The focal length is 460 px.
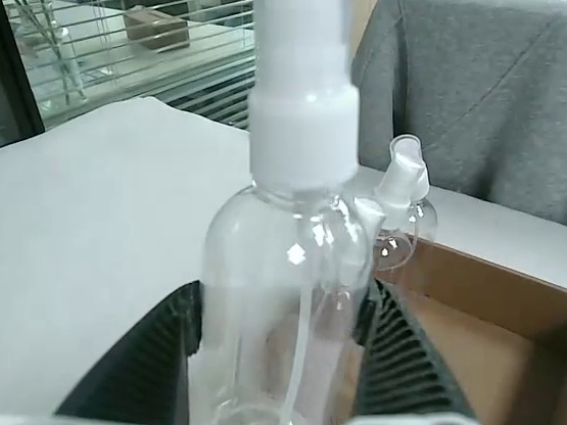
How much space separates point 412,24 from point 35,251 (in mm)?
447

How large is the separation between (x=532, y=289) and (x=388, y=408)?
28.7 centimetres

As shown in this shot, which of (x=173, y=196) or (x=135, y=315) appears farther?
(x=173, y=196)

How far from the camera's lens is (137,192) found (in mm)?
507

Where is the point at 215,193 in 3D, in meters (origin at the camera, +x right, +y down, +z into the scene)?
(-0.075, -0.021, 0.505)

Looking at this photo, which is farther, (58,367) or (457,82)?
(457,82)

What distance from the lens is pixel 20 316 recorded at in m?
0.361

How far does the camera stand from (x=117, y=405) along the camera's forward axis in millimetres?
82

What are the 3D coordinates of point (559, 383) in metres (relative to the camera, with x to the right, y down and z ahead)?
(0.192, 0.119, 0.319)

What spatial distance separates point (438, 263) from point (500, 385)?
0.095 m

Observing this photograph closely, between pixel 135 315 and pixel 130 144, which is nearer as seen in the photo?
pixel 135 315

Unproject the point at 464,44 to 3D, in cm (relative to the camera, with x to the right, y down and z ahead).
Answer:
(18.2, -16.9, 47.0)

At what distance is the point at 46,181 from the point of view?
54.2cm

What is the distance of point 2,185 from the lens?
1.783 feet

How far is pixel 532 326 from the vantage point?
0.339 m

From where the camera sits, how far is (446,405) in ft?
0.275

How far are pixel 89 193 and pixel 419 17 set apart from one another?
403 millimetres

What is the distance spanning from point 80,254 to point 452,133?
40.6 centimetres

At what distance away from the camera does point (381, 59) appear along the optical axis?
0.543 m

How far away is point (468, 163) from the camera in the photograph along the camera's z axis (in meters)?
0.520

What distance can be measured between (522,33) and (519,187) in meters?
0.154
